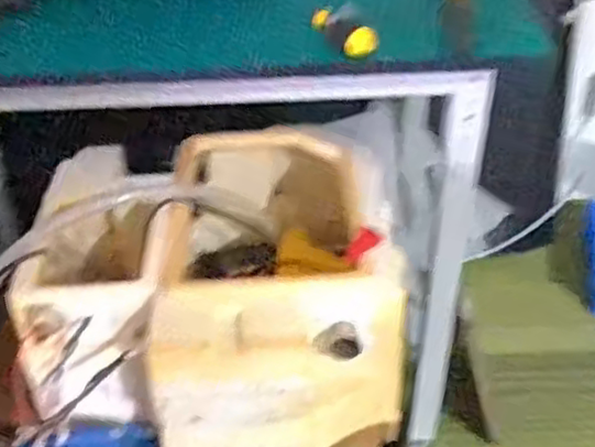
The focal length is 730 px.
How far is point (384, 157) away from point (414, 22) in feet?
0.958

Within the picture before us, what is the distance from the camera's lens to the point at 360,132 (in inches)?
52.18

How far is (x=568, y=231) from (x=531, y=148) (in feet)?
0.834

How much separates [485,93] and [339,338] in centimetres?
34.4

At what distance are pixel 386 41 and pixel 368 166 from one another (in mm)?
292

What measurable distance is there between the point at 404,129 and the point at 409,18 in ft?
0.812

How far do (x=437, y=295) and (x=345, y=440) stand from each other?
33.9 centimetres

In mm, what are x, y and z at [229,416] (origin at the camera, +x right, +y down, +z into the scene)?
(-62, 174, 658)

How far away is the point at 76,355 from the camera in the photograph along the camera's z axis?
2.390 feet

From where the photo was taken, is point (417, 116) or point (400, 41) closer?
point (400, 41)

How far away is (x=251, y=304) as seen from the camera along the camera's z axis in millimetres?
684

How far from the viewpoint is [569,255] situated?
1659mm

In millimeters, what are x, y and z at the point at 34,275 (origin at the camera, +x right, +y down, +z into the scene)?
(-266, 53, 729)

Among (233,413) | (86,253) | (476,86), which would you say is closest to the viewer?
(233,413)

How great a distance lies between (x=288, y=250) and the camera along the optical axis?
910 millimetres

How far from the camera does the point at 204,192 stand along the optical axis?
0.876 meters

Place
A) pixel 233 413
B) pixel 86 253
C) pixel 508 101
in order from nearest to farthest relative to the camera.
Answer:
1. pixel 233 413
2. pixel 86 253
3. pixel 508 101

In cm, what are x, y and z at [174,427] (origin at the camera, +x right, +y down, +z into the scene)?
(-11.3, 18.7, 66.4)

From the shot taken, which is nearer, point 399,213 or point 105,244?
point 105,244

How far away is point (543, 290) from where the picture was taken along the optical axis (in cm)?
154.8

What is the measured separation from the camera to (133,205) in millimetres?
902

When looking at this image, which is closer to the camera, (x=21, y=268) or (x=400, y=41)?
(x=21, y=268)

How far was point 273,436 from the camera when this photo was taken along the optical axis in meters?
0.682
